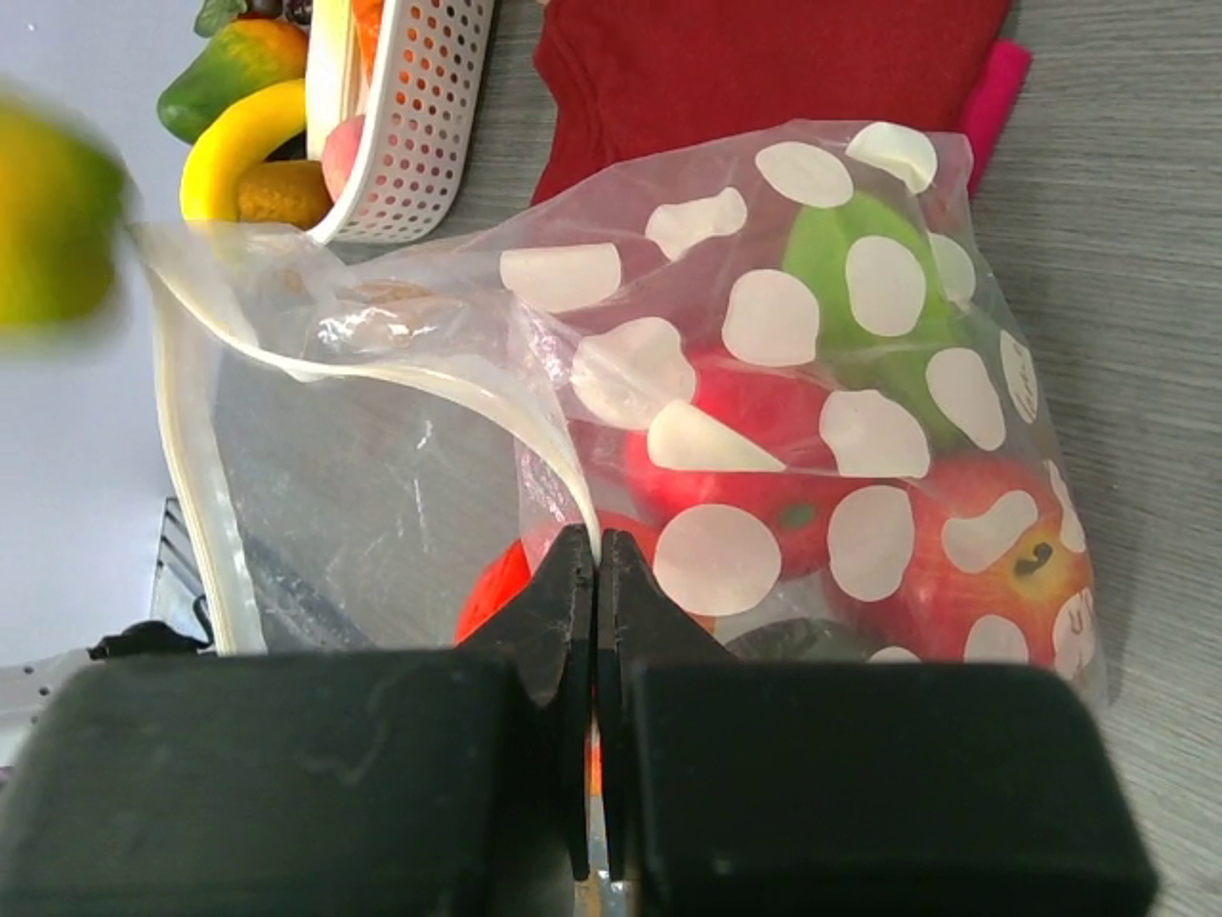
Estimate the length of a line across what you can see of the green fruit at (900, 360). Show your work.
Real size ≈ 7.1 cm
Endpoints: (839, 206), (934, 444)
Size in pixels = √((934 - 839)² + (444 - 206)²) = 256 px
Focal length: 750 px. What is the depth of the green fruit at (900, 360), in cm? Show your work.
Depth = focal length × real size / size in pixels = 750 × 7.1 / 256 = 20.8 cm
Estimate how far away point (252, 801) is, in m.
0.031
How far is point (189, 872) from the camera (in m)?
0.029
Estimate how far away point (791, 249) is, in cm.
20.0
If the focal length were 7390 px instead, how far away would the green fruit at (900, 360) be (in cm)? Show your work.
Depth = focal length × real size / size in pixels = 7390 × 7.1 / 256 = 205.0 cm
